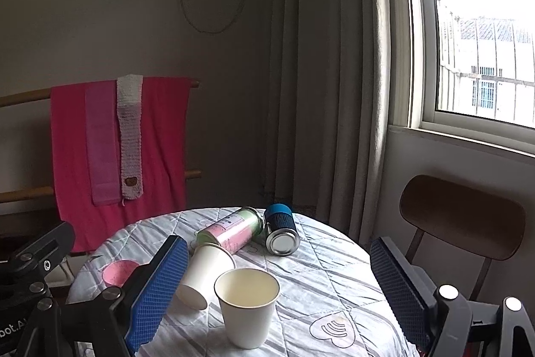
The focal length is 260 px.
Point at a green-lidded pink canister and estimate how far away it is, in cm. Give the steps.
Pixel: (236, 228)
Endpoints: (222, 218), (239, 248)
Apparent size = sqrt((239 - 222)^2 + (248 - 218)^2) = 34 px
Real size: about 6.5 cm
Depth = focal length * real size / apparent size = 260 * 6.5 / 34 = 49.7 cm
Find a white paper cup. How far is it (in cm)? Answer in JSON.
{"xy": [248, 294], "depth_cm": 29.4}
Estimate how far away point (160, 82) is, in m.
1.116
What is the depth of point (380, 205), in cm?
100.0
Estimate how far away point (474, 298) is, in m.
0.593
